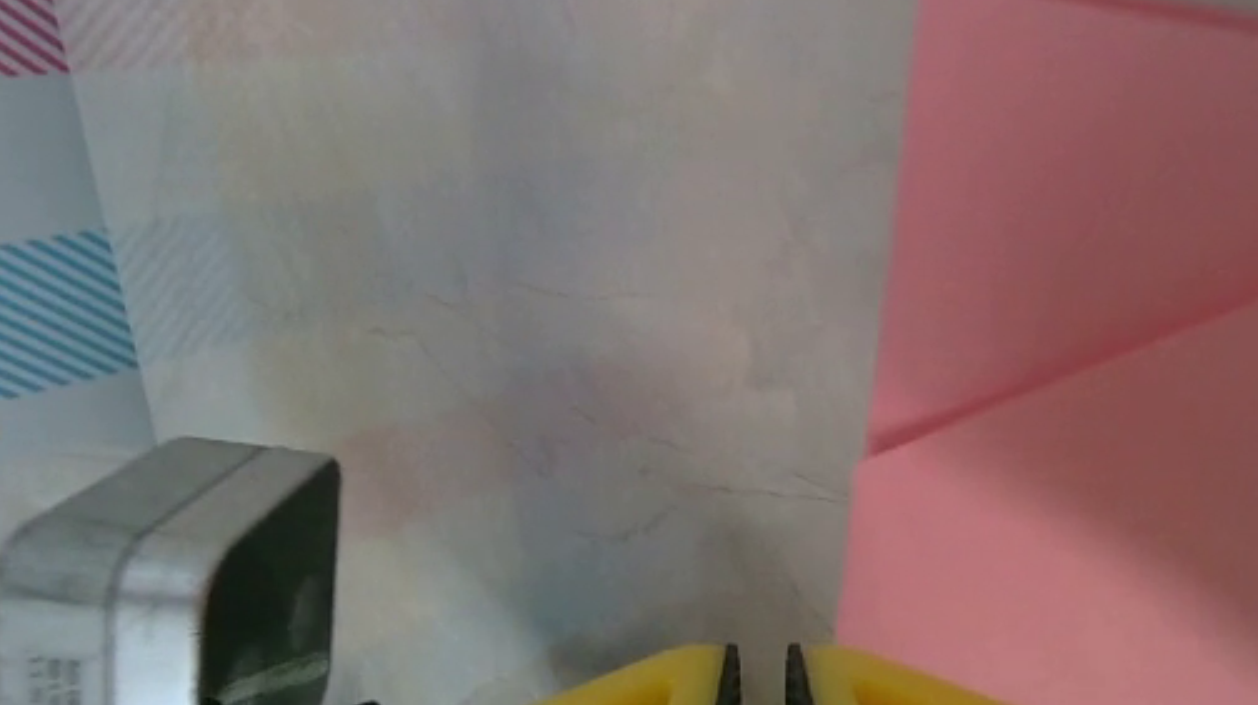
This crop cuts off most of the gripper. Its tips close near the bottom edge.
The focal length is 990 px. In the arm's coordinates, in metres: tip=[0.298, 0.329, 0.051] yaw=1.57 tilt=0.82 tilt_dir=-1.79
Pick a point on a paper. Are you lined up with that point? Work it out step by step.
Paper: at (1204, 493)
Where the gripper would land if lowered vertically: (1004, 540)
Gap right in the image ≈ 0.023 m
Gap up in the image ≈ 0.014 m
Image right, in the arm's axes = (cos(yaw), sin(yaw)) = (cos(1.57), sin(1.57)) = (0.001, 1.000)
Image up, in the arm's axes = (-sin(yaw), cos(yaw)) = (-1.000, 0.001)
Move = gap right × image right + gap up × image up = 0.023 × (0.001, 1.000) + 0.014 × (-1.000, 0.001) = (-0.014, 0.023) m
Target = tip + move = (0.298, 0.329) + (-0.014, 0.023) = (0.284, 0.352) m
Distance to move = √((-0.014)² + 0.023²) = 0.027 m
Lined up (within 0.02 m)? 0.027 ≥ 0.02, so no
